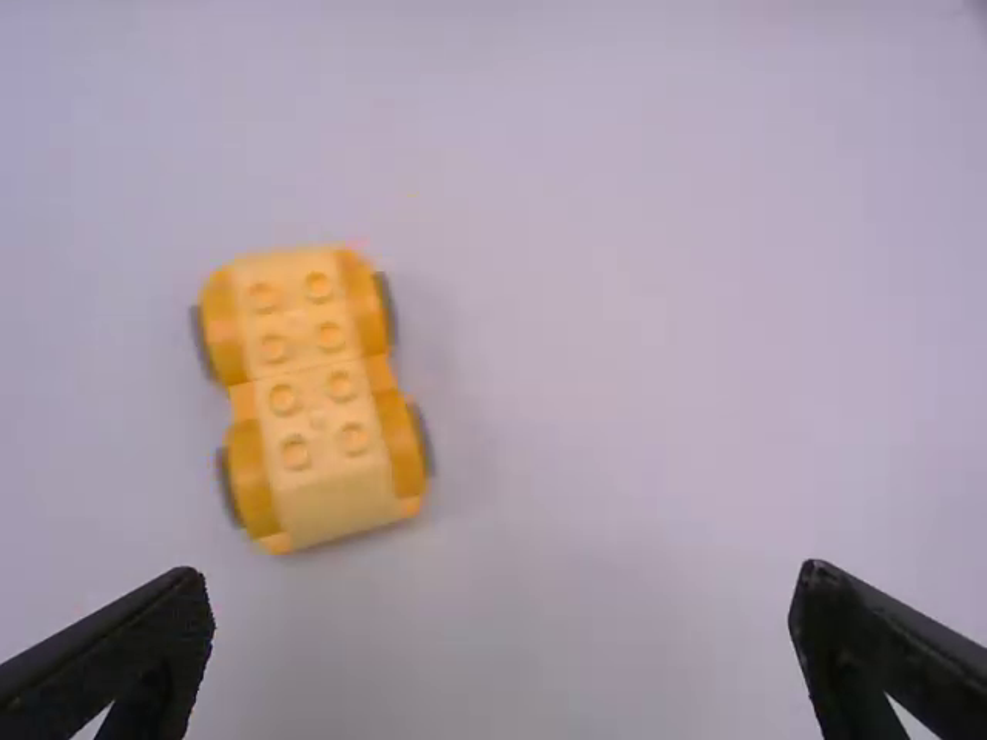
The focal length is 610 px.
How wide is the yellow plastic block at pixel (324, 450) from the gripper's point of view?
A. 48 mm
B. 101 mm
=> A
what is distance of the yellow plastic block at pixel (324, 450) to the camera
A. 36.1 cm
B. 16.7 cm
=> B
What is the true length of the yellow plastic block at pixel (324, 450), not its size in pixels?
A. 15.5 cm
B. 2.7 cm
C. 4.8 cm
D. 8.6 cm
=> D
